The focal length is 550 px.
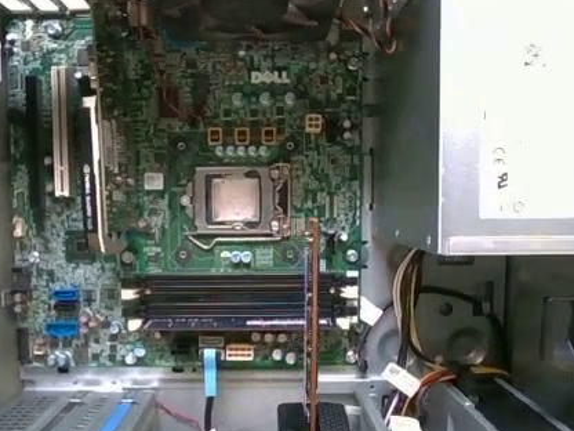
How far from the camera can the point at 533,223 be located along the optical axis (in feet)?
0.805

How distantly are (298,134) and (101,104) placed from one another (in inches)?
5.35

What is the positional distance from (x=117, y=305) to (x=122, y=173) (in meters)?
0.101

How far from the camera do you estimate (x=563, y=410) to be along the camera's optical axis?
11.50 inches

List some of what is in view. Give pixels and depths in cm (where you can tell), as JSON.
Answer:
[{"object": "power supply", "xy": [527, 100], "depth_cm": 24.4}, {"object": "ram", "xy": [313, 307]}, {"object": "motherboard", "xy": [239, 112], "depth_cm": 38.2}]

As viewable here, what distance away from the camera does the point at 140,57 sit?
379 mm

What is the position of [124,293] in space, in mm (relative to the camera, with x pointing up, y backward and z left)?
(-53, -362, 110)

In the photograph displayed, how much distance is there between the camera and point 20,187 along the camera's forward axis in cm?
37.6

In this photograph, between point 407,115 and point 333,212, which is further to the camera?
point 333,212

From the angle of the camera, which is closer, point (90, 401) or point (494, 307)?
point (90, 401)

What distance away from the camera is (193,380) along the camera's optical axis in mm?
400

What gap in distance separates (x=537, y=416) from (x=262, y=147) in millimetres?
233

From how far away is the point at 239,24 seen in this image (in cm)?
30.7

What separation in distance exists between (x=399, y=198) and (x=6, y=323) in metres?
0.276

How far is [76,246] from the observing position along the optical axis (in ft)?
1.239

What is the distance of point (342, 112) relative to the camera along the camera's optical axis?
38.5cm

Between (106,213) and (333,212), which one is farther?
(333,212)

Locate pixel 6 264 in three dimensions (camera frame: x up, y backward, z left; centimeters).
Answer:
(-3.4, -36.7, 19.5)
